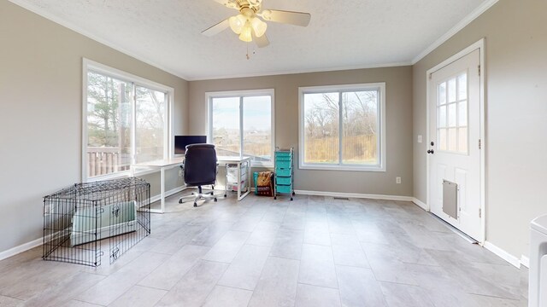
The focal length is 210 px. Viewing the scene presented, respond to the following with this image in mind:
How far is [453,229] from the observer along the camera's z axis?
8.71 feet

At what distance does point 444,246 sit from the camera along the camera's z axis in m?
2.26

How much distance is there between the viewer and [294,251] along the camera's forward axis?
7.13 feet

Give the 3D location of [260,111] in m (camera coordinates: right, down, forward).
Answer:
(-0.29, -0.93, 4.61)

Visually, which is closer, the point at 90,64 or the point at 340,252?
the point at 340,252

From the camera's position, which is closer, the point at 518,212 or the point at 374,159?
the point at 518,212

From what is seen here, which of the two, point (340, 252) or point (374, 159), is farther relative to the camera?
point (374, 159)

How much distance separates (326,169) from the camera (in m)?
4.25

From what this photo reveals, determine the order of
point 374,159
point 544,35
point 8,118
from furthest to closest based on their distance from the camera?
point 374,159 → point 8,118 → point 544,35

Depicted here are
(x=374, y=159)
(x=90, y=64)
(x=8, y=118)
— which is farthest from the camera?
(x=374, y=159)

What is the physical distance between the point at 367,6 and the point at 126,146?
3.88 metres

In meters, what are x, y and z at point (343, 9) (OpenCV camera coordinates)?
(0.75, -1.55, 2.26)

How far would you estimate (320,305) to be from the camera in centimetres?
146

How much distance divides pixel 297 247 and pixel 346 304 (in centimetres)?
83

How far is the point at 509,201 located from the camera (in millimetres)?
1962

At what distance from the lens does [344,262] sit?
1.99 m

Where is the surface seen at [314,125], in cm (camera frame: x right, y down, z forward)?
(85, -58, 438)

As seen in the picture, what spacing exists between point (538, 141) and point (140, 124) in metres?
4.93

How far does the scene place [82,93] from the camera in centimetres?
267

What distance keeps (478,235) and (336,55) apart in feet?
10.0

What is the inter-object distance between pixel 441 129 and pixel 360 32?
1796 millimetres

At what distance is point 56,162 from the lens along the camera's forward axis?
2432 mm

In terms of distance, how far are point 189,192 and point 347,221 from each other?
10.7 ft
